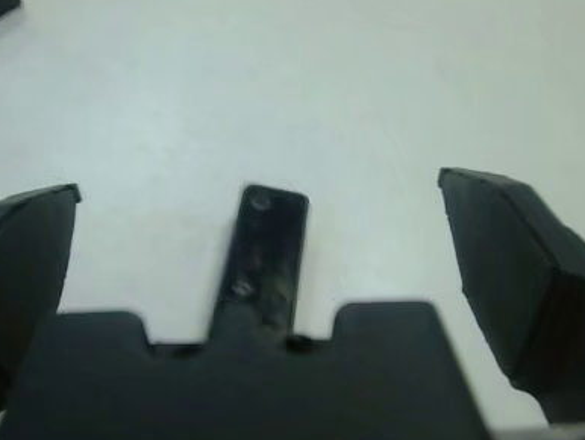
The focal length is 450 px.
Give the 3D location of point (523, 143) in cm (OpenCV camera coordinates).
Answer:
(11.9, -4.0, 24.2)

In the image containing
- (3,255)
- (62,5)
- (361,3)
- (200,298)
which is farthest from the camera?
(361,3)

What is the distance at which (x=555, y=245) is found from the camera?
82 mm

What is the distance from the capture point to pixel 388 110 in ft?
0.79

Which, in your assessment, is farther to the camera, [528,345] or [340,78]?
[340,78]

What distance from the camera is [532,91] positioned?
27.0cm

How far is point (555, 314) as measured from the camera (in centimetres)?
8.0

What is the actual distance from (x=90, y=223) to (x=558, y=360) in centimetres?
15.9

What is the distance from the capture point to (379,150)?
8.81 inches

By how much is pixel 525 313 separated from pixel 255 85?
186 millimetres

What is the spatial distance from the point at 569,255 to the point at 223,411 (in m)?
0.06

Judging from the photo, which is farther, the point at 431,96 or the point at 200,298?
the point at 431,96

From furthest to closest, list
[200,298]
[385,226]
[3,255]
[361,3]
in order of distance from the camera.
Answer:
[361,3], [385,226], [200,298], [3,255]

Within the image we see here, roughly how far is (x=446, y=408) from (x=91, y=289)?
0.467 ft

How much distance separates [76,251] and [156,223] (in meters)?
0.03

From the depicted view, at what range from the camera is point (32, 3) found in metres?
0.25

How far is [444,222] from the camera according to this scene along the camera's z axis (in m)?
0.21

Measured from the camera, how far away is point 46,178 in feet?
0.60

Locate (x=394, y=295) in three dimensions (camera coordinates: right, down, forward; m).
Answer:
(0.040, 0.029, 0.181)

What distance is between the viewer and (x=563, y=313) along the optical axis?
0.261 feet

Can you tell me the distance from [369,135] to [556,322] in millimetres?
160

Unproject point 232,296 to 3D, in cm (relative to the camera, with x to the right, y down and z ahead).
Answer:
(-2.1, 2.7, 15.8)

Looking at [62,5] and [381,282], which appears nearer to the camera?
[381,282]
